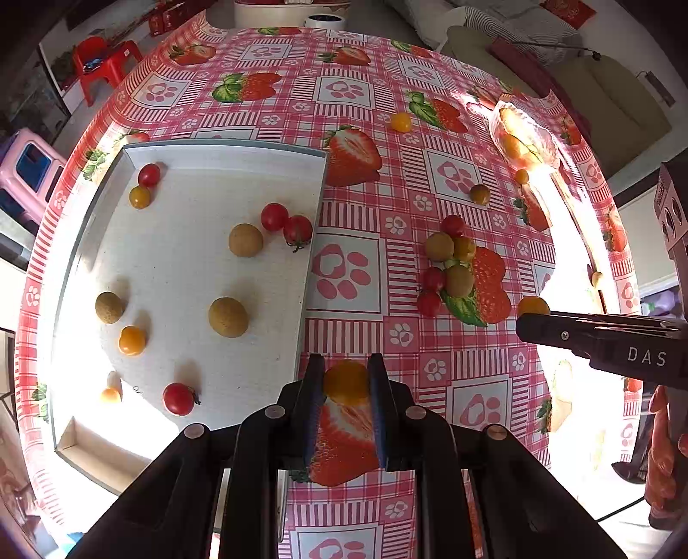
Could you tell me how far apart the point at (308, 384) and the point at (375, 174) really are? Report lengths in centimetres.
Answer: Looks like 20.2 centimetres.
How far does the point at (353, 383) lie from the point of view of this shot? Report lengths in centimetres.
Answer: Approximately 11.4 centimetres.
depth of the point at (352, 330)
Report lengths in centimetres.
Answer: Looks like 19.0 centimetres.
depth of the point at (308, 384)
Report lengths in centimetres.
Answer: 9.6 centimetres from the camera.
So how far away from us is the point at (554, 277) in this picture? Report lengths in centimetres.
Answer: It's about 24.7 centimetres away.
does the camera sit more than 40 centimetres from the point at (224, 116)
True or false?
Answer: false
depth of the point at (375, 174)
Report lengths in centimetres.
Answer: The camera is 22.9 centimetres from the point at (375, 174).
